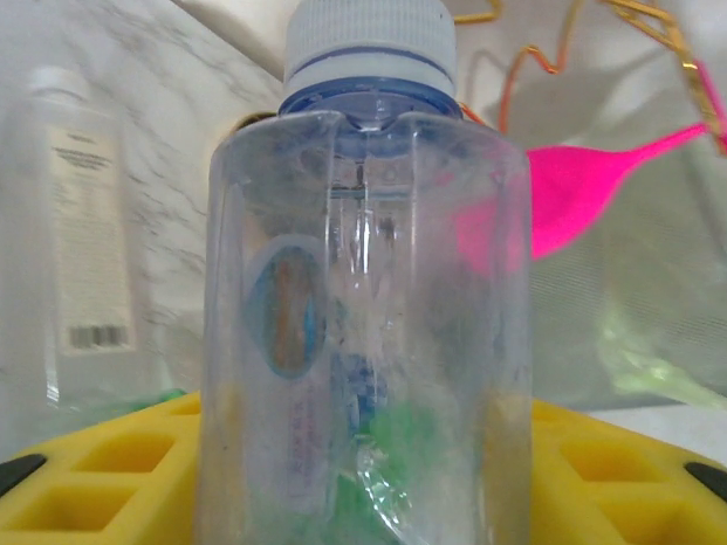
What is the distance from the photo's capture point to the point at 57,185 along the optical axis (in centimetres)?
23.3

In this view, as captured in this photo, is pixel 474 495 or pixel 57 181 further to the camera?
pixel 57 181

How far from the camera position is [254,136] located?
8.0cm

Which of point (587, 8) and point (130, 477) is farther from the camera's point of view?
point (587, 8)

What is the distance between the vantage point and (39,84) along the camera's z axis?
0.30m

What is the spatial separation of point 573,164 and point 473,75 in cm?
22.7

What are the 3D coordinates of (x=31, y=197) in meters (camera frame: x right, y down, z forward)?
(-0.202, -0.046, 0.274)

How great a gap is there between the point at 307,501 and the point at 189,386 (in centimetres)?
26.4

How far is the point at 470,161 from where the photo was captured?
79 millimetres

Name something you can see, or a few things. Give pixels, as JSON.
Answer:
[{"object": "clear bottle", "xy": [368, 340]}, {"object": "pink glass", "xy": [570, 201]}]

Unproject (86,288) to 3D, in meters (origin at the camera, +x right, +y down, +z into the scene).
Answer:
(-0.141, 0.008, 0.230)

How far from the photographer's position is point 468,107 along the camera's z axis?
1.695ft

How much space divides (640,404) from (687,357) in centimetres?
8.7

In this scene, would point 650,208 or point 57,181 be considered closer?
point 57,181

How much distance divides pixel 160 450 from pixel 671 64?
568mm

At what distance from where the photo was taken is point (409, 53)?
0.09m

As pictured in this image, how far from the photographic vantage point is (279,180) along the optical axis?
0.08m

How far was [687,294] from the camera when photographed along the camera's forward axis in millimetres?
335
